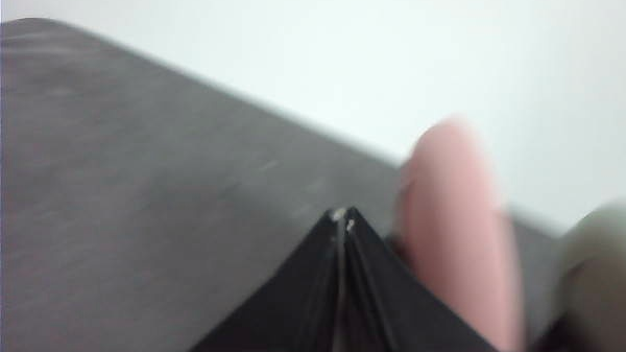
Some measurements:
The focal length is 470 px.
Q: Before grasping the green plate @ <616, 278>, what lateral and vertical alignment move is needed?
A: 7.4 in right; 6.0 in down.
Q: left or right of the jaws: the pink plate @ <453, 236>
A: Right.
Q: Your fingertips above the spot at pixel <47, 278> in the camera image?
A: Yep.
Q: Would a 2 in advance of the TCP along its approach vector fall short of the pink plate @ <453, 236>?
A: Yep.
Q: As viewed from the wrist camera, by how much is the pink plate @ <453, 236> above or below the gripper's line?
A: 3.1 in down.
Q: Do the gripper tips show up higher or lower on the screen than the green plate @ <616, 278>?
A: Higher.
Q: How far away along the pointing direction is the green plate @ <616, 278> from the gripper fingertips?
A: 6.4 in.
